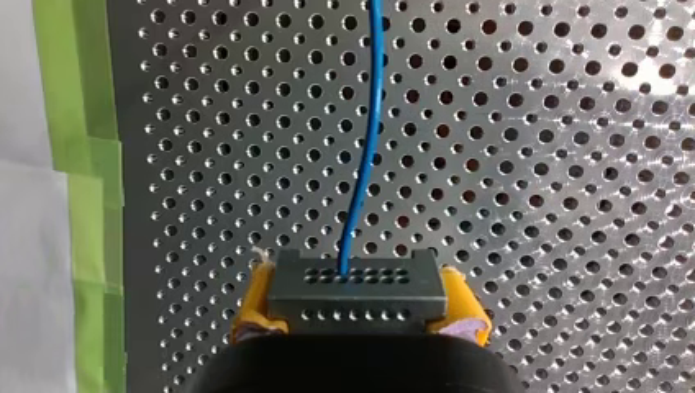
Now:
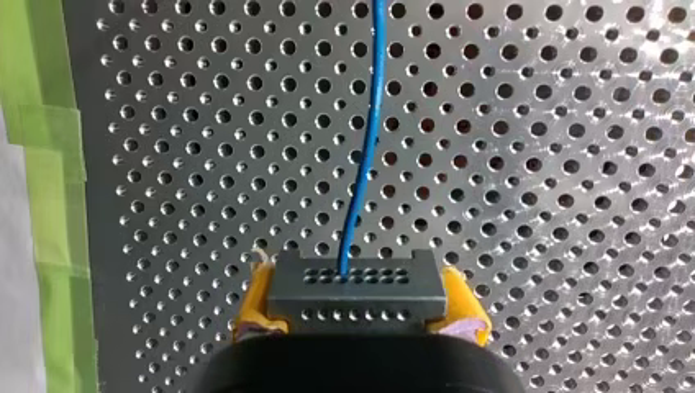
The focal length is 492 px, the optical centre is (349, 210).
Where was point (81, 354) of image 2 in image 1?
[111, 365]
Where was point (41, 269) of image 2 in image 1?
[78, 286]
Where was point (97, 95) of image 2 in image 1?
[138, 129]
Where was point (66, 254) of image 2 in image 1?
[102, 273]
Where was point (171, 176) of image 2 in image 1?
[202, 203]
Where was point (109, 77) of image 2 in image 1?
[149, 113]
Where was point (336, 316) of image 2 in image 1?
moved
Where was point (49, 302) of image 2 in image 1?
[84, 316]
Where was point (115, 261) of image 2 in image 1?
[147, 279]
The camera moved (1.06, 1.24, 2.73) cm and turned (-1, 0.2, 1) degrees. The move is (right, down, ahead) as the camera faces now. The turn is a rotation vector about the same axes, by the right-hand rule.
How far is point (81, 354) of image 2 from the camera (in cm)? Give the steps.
Match in image 1: (111, 365)
Lens distortion: small
With the camera's turn undone = (111, 365) rotated by (1, -0.2, -1) degrees = (113, 360)
Shift in x = 113 - 81 = 32 px
Pixels from centre = 113 - 349 = -236 px
Depth = (focal length × move right - pixels from centre × move ahead) / shift = (492 × 1.06 - (-236) × 2.73) / 32 = (521.52 - (-644.28)) / 32 = 1165.8 / 32 = 36.4 cm
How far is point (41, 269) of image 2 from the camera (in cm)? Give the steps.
Match in image 1: (78, 286)
Lens distortion: small
With the camera's turn undone = (78, 286) rotated by (1, -0.2, -1) degrees = (78, 282)
Shift in x = 78 - 41 = 37 px
Pixels from centre = 78 - 349 = -271 px
Depth = (focal length × move right - pixels from centre × move ahead) / shift = (492 × 1.06 - (-271) × 2.73) / 37 = (521.52 - (-739.83)) / 37 = 1261.35 / 37 = 34.1 cm
